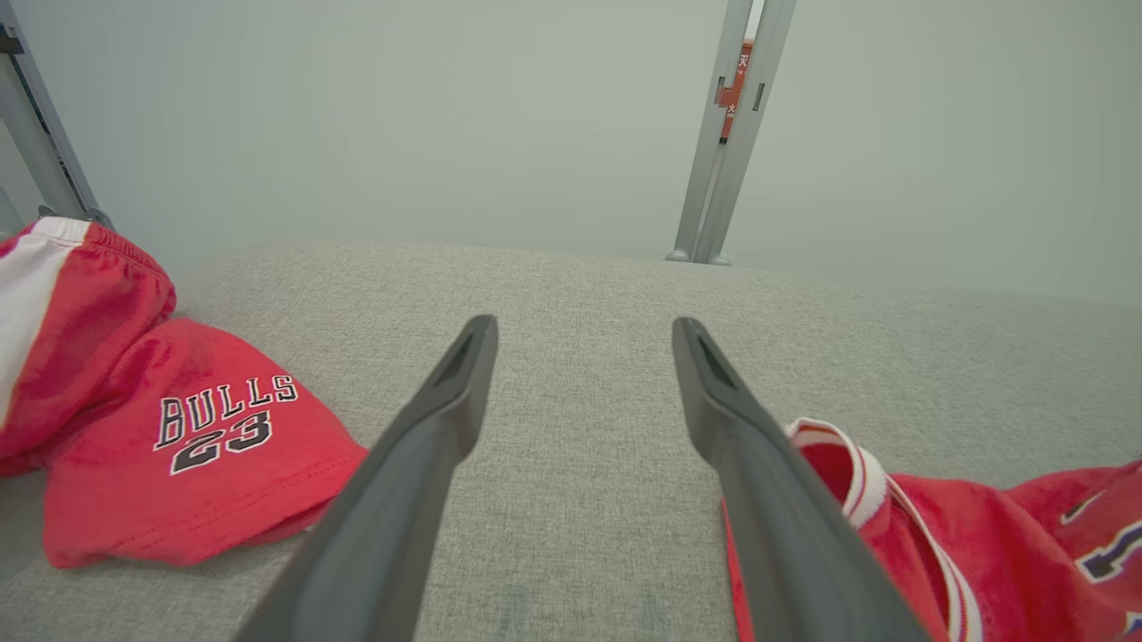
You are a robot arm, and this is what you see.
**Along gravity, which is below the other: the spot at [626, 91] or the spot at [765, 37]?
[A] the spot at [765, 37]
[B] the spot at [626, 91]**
B

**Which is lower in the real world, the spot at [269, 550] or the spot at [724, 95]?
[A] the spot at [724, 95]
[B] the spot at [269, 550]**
B

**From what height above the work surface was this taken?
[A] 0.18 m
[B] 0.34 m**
A

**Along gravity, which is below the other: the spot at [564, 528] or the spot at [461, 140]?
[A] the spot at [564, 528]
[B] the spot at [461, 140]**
A

